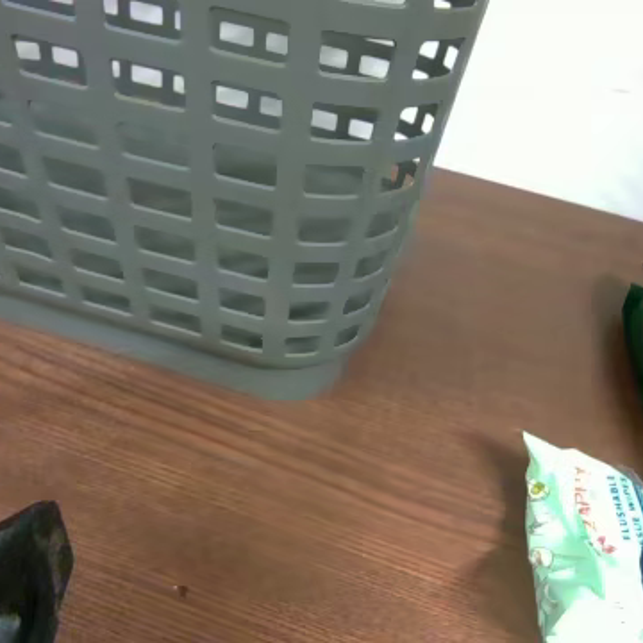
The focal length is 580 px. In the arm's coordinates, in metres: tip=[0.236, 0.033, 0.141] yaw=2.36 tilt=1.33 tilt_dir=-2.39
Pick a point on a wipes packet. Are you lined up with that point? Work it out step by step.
Wipes packet: at (588, 534)
Where the gripper would land, going straight down: below the image
Offset right in the image ≈ 0.110 m
Offset up in the image ≈ 0.075 m
Image right, in the arm's axes = (cos(yaw), sin(yaw)) = (cos(2.36), sin(2.36)) = (-0.710, 0.704)
Image up, in the arm's axes = (-sin(yaw), cos(yaw)) = (-0.704, -0.710)
Move = offset right × image right + offset up × image up = 0.110 × (-0.710, 0.704) + 0.075 × (-0.704, -0.710) = (-0.131, 0.024) m
Goal = tip + move = (0.236, 0.033) + (-0.131, 0.024) = (0.105, 0.057) m
Distance to move = √((-0.131)² + 0.024²) = 0.133 m
Lined up (within 0.02 m)? 0.133 ≥ 0.02, so no
